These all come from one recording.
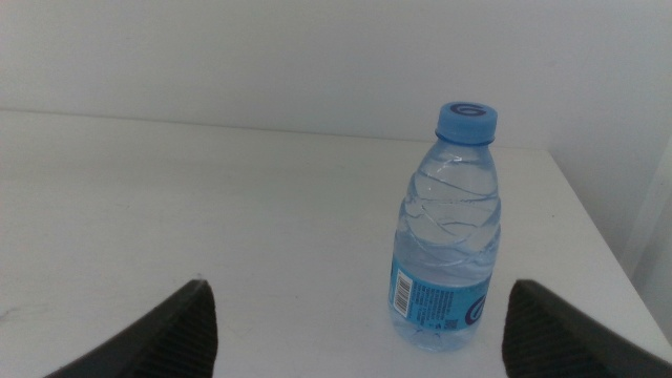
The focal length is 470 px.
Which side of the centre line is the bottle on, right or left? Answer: right
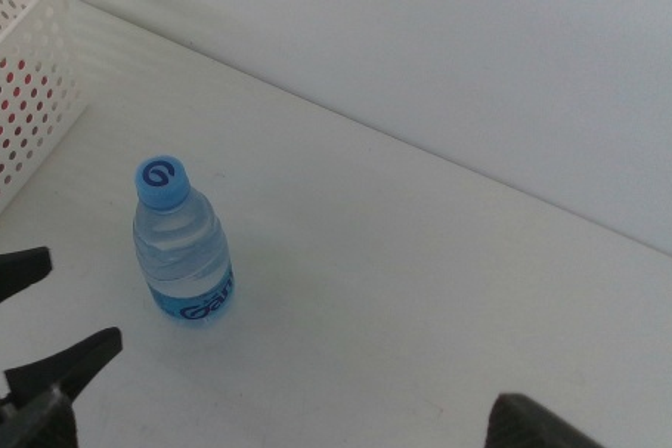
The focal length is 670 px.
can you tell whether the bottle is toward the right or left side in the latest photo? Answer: left
